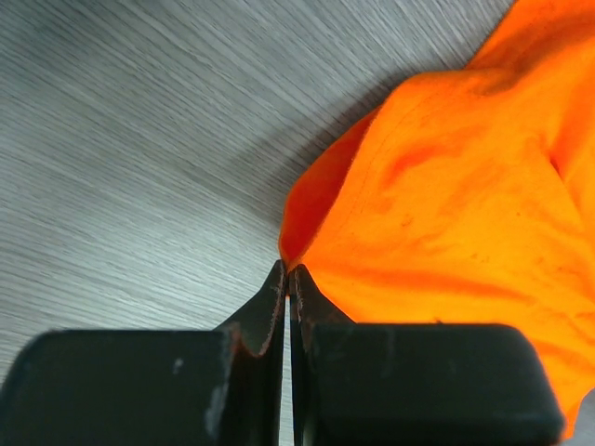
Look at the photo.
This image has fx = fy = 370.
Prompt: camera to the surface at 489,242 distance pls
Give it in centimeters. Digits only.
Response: 23.5

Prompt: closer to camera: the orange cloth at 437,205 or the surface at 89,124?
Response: surface at 89,124

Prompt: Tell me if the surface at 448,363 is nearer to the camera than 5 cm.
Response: Yes.

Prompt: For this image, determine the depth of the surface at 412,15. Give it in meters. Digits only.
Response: 0.159

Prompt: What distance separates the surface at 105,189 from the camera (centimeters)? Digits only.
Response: 15.0

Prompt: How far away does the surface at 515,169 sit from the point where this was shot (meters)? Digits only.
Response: 0.212

